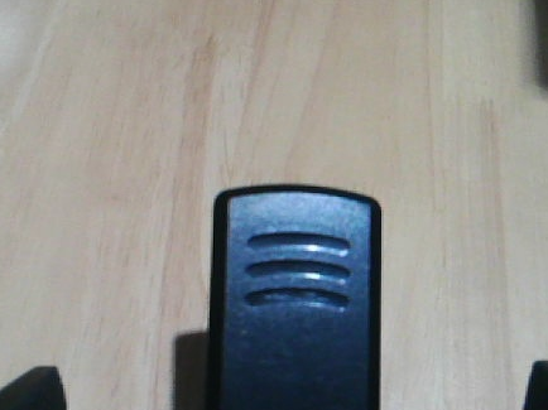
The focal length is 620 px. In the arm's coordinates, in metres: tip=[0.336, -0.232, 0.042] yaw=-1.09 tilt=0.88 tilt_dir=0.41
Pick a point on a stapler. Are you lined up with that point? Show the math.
Stapler: pixel (296, 380)
Where the gripper would land if it went straight down: (297, 408)
Offset right in the image ≈ -0.002 m
Offset up in the image ≈ 0.001 m
Image right, in the arm's axes = (cos(yaw), sin(yaw)) = (cos(-1.09), sin(-1.09)) = (0.462, -0.887)
Image up, in the arm's axes = (-sin(yaw), cos(yaw)) = (0.887, 0.462)
Move = offset right × image right + offset up × image up = -0.002 × (0.462, -0.887) + 0.001 × (0.887, 0.462) = (0.000, 0.002) m
New position = tip + move = (0.336, -0.232) + (0.000, 0.002) = (0.336, -0.230) m
Length of the move = √(0.000² + 0.002²) = 0.002 m
Lined up (within 0.02 m)? 0.002 < 0.02, so yes
